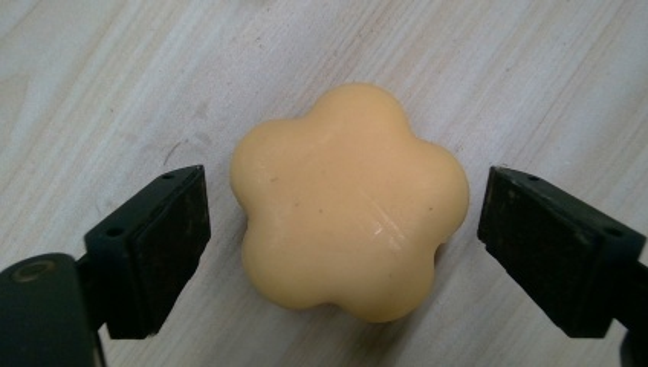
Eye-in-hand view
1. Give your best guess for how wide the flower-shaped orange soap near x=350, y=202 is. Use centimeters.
The span of the flower-shaped orange soap near x=350, y=202 from edge to edge is 5.8cm.
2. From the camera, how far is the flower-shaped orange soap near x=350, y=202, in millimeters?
From the lens, the flower-shaped orange soap near x=350, y=202 is about 77mm away.
